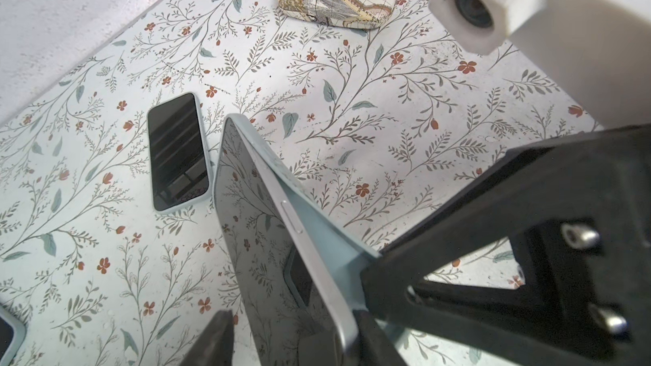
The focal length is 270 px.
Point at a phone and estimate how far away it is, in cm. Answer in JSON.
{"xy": [181, 169], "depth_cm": 31.7}
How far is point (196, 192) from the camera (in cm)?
30.3
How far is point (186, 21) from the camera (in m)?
0.432
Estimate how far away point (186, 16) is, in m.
0.437
